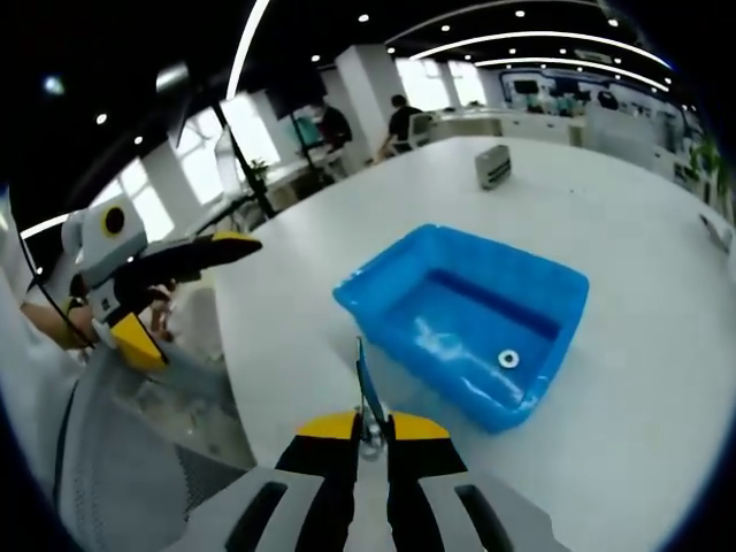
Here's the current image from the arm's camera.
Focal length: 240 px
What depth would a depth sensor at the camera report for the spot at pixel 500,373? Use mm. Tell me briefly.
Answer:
The camera sees the spot at pixel 500,373 at a depth of 151 millimetres.
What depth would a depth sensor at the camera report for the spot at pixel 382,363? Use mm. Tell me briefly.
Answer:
The camera sees the spot at pixel 382,363 at a depth of 195 millimetres.
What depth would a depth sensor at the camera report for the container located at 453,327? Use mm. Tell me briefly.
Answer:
The camera sees the container located at 453,327 at a depth of 196 millimetres.
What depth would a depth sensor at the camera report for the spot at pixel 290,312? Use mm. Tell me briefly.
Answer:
The camera sees the spot at pixel 290,312 at a depth of 291 millimetres.
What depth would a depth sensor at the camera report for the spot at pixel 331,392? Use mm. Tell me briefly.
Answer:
The camera sees the spot at pixel 331,392 at a depth of 188 millimetres.
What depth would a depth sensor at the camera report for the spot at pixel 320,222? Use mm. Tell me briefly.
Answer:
The camera sees the spot at pixel 320,222 at a depth of 501 millimetres.
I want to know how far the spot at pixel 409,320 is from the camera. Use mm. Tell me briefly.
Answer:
From the viewpoint of this photo, the spot at pixel 409,320 is 217 millimetres away.
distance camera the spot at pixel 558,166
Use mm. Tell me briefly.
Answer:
The spot at pixel 558,166 is at a depth of 412 millimetres.
